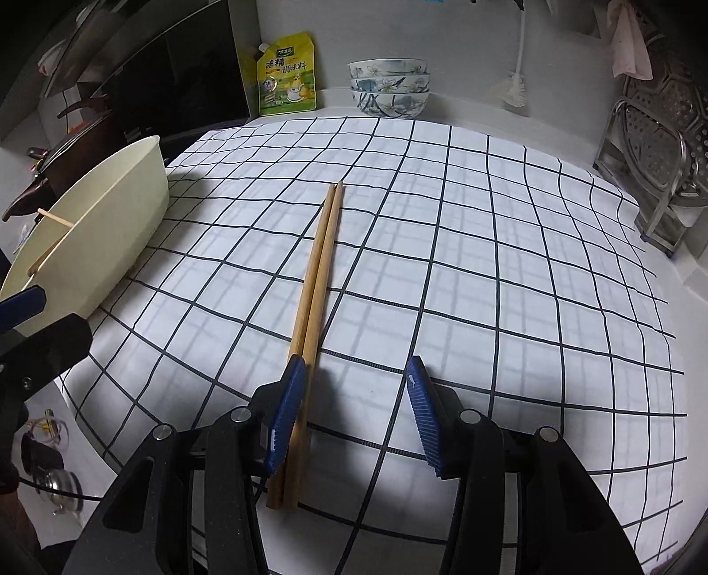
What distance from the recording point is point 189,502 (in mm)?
52

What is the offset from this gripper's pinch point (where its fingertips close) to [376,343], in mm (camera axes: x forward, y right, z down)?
(12, 10, -15)

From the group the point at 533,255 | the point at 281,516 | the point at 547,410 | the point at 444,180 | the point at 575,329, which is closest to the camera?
the point at 281,516

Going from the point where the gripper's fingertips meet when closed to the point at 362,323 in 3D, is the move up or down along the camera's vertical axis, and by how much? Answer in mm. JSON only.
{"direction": "up", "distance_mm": 25}

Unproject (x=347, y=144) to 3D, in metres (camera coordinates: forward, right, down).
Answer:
(0.285, -0.010, -0.187)

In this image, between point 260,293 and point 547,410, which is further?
point 260,293

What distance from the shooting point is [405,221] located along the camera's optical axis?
0.650 feet

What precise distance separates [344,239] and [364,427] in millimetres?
125

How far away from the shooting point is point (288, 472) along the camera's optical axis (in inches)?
3.95

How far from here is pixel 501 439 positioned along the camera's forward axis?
0.063m

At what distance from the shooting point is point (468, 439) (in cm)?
6.8

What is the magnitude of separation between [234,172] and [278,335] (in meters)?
0.233

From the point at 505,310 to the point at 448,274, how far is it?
0.043 metres

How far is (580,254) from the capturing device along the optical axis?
17.3 centimetres

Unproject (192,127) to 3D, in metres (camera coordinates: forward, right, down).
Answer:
(0.454, -0.383, -0.409)

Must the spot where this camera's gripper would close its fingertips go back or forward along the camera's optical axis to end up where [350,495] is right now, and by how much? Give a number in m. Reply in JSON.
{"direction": "back", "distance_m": 0.032}

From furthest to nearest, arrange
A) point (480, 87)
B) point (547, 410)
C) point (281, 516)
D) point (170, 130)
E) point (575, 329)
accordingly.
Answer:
point (170, 130) > point (480, 87) > point (575, 329) > point (547, 410) > point (281, 516)

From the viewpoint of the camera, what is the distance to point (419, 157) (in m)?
0.263

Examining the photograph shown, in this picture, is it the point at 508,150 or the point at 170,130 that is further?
the point at 170,130

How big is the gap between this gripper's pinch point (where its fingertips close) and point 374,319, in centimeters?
3.5

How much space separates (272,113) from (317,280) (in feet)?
1.540

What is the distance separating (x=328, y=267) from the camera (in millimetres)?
170

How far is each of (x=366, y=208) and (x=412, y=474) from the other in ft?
0.611

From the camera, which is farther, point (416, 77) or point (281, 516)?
point (416, 77)

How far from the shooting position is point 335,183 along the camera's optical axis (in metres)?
0.236

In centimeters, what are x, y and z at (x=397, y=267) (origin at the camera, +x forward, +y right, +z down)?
(17.1, 2.6, -2.2)

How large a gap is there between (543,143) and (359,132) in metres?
0.333
